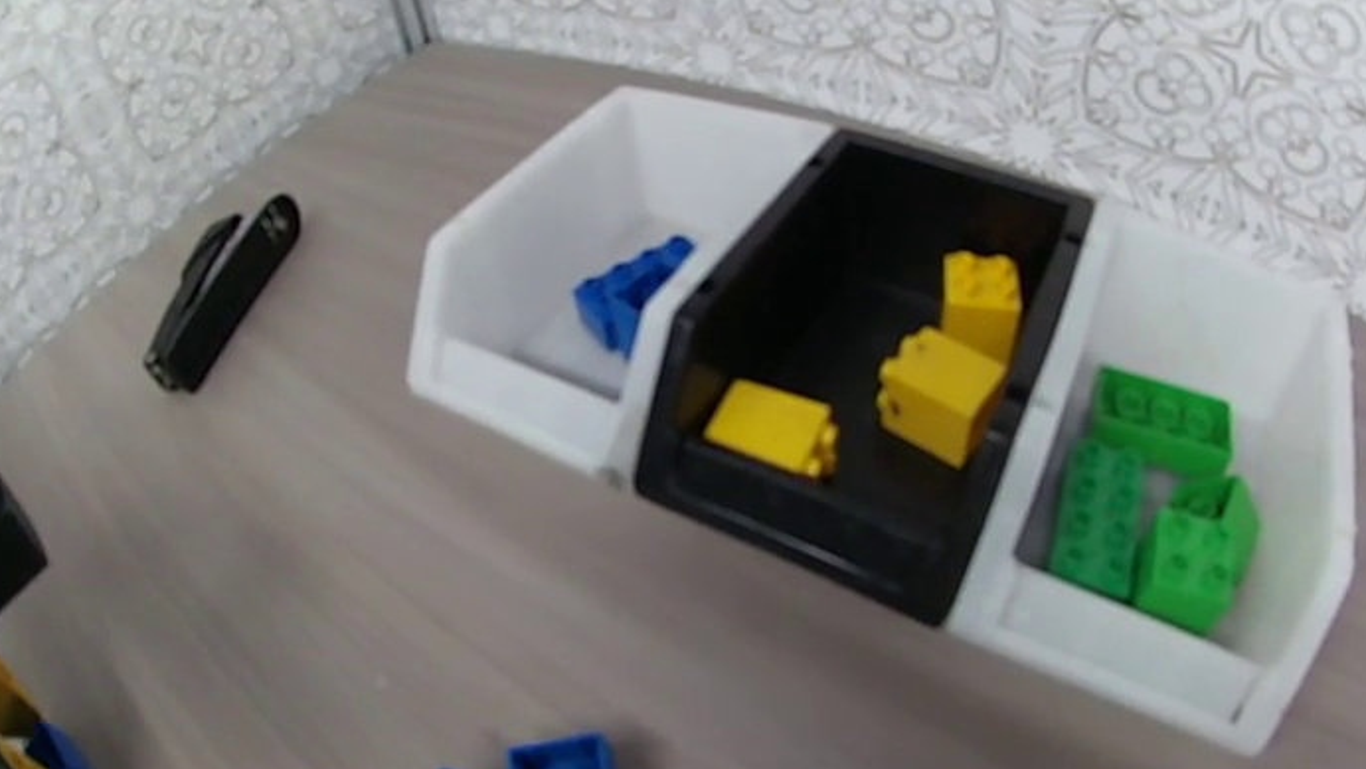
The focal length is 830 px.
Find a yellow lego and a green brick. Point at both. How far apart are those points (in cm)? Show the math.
Yellow lego: at (936, 386), depth ≈ 30.6 cm
Green brick: at (1177, 427), depth ≈ 29.8 cm
Difference across the image ≈ 10.8 cm
Depth difference = 30.6 - 29.8 = 0.8 cm
Total distance = √(difference across the image² + depth difference²) = √(10.8² + 0.8²) = 10.8 cm
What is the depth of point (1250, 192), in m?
0.386
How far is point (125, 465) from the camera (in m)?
0.379
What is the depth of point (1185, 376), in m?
0.322
